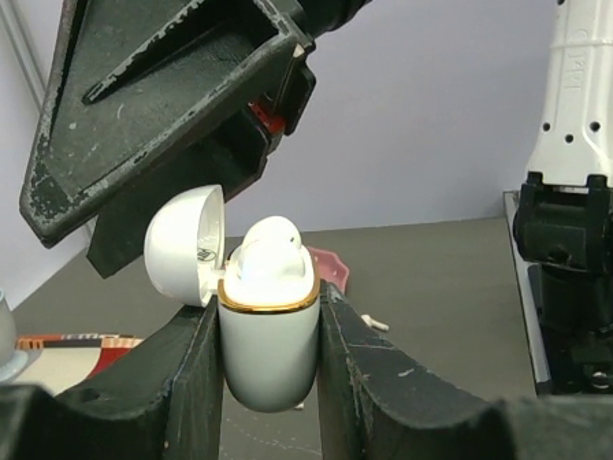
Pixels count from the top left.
Operator: how much further is point x=333, y=238 than point x=257, y=104 from the cam
(in cm) Roughly is fine. Just the number.
Robot: 59
Operator: What depth would a depth sensor at the camera report for point x=366, y=17? (in cm) Roughly is fine. Just the number.
Robot: 71
Operator: Compare point x=249, y=459 with point x=82, y=125: which one is closer to the camera?
Robot: point x=82, y=125
Operator: Find which of point x=293, y=44 and point x=428, y=117 lies farther from the camera.
Robot: point x=428, y=117
